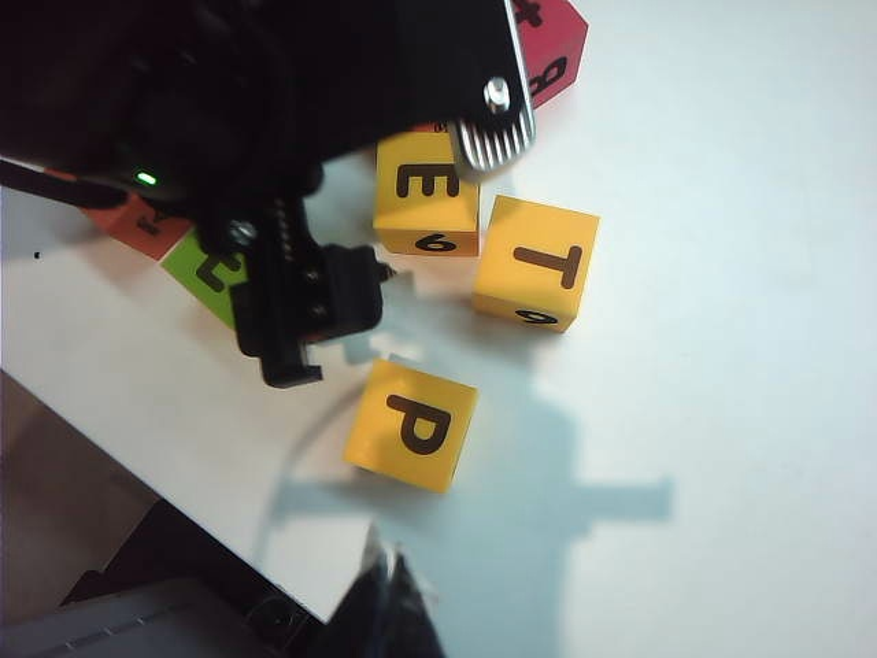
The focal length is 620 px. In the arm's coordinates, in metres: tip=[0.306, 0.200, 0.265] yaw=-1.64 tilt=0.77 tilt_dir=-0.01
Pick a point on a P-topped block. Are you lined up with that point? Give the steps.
P-topped block: pixel (409, 427)
Where the gripper would land if it went straight down: (458, 495)
Offset right in the picture ≈ -0.020 m
Offset up in the picture ≈ 0.032 m
Picture right, in the arm's axes = (cos(yaw), sin(yaw)) = (cos(-1.64), sin(-1.64)) = (-0.069, -0.998)
Picture up, in the arm's axes = (-sin(yaw), cos(yaw)) = (0.998, -0.069)
Move = offset right × picture right + offset up × picture up = -0.020 × (-0.069, -0.998) + 0.032 × (0.998, -0.069) = (0.033, 0.018) m
New position = tip + move = (0.306, 0.200) + (0.033, 0.018) = (0.339, 0.218) m
Distance to move = √(0.033² + 0.018²) = 0.038 m
Lined up (within 0.02 m)? 0.038 ≥ 0.02, so no
